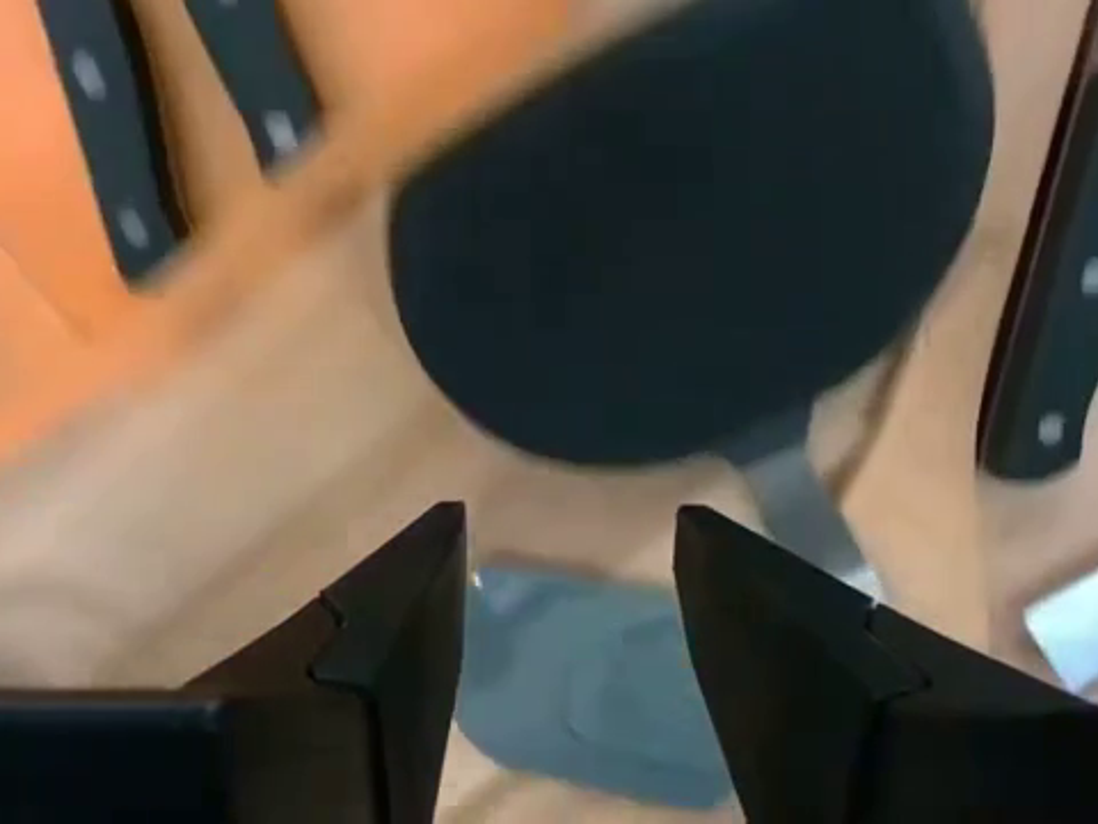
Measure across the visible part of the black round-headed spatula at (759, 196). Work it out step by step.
Actual size ≈ 13.5 cm
Edge pixels: (430, 376), (988, 71)
Apparent size = √((988 - 430)² + (376 - 71)²) = 636 px
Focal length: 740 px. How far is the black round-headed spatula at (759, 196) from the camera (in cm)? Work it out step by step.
Distance = focal length × actual size / apparent size = 740 × 13.5 / 636 = 15.7 cm
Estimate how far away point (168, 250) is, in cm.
18.4
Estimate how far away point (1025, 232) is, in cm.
18.4
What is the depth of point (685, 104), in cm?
14.7
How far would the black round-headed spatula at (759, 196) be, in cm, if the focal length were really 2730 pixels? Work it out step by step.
Distance = focal length × actual size / apparent size = 2730 × 13.5 / 636 = 57.9 cm
